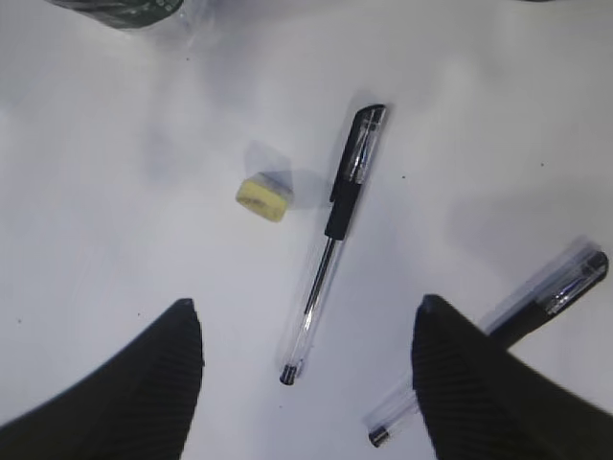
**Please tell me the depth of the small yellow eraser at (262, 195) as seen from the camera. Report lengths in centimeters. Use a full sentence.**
The range from the camera to the small yellow eraser at (262, 195) is 21 centimeters.

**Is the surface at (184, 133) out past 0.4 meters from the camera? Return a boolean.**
false

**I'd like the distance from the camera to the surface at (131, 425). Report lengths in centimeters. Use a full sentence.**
The surface at (131, 425) has a depth from the camera of 8 centimeters.

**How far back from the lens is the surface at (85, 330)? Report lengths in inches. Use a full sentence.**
From the viewpoint of this photo, the surface at (85, 330) is 10 inches away.

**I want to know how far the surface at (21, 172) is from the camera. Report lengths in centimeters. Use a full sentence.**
Along the camera's viewing axis, the surface at (21, 172) is 25 centimeters out.

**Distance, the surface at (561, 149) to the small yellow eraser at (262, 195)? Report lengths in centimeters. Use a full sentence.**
The small yellow eraser at (262, 195) lies at a distance from the surface at (561, 149) of about 14 centimeters.

